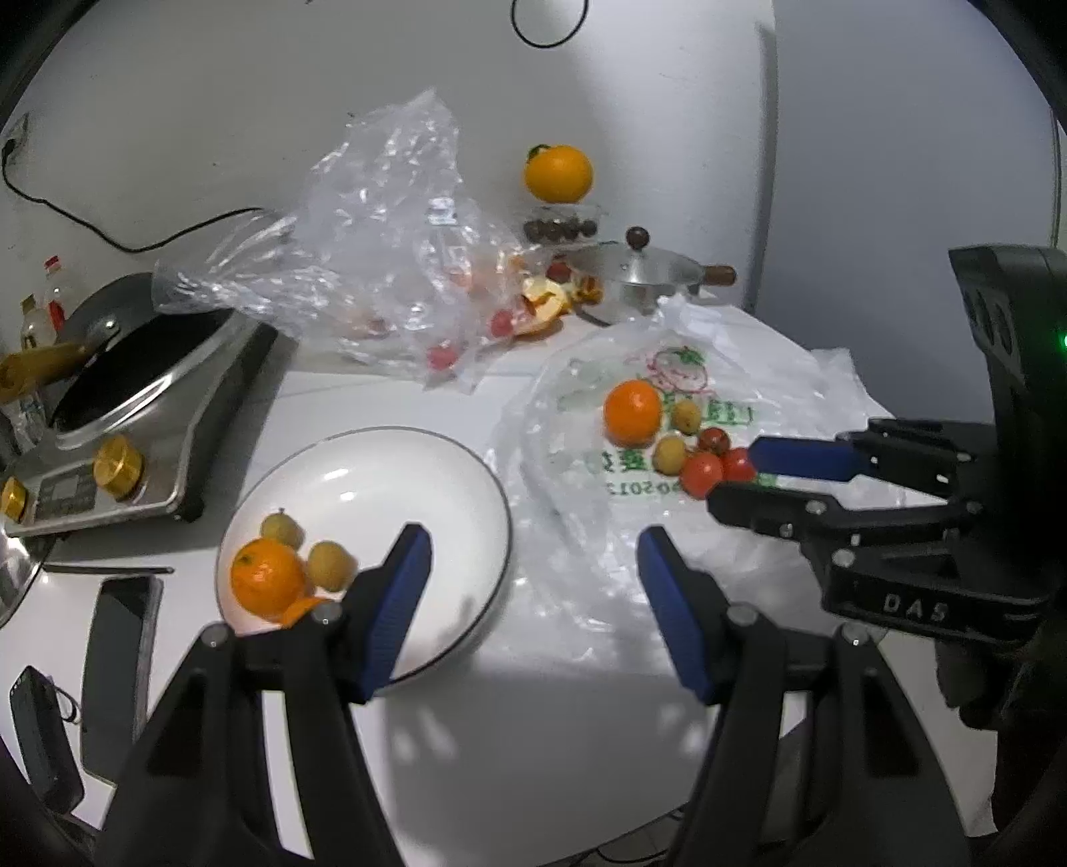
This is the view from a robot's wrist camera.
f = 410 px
[request] If the robot turns its camera a little to the left, does the white plate seen at (x=353, y=489) move toward the middle of the view?
[reply] yes
[request] Measured horizontally, which side edge of the photo is a shorter distance from the white plate seen at (x=353, y=489): left or right?
[reply] left
